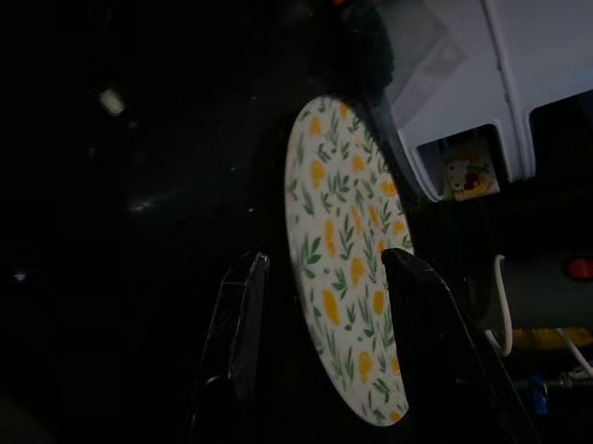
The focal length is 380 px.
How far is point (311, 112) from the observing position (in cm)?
21.3

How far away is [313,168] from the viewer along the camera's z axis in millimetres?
208

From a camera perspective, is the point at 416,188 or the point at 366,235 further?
the point at 416,188

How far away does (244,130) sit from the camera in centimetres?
17.1

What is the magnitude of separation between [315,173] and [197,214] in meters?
0.09

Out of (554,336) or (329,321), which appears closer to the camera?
(329,321)

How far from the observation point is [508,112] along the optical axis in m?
0.35

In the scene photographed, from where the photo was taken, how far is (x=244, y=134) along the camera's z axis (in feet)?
0.56

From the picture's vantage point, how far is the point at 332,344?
0.17 meters

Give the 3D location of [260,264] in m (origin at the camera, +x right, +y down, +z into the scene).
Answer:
(-0.010, 0.013, 0.103)

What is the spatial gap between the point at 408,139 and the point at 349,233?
19.7 cm

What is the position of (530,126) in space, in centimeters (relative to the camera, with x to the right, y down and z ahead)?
(22.6, -8.9, 36.4)

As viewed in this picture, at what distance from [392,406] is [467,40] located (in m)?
0.31

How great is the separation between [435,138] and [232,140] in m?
0.28

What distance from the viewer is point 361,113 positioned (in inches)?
12.31

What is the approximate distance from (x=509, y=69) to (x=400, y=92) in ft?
0.30

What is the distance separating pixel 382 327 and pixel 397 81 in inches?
8.78

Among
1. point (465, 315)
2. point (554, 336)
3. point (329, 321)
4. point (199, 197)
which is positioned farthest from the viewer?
point (554, 336)

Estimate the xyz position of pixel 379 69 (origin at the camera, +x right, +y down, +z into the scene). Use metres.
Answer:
(0.071, -0.130, 0.330)

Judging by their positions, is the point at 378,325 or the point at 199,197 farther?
the point at 378,325

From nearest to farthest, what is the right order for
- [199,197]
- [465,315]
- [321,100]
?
[465,315] → [199,197] → [321,100]

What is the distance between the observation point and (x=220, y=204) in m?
0.15

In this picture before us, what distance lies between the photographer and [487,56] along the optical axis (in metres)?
0.33
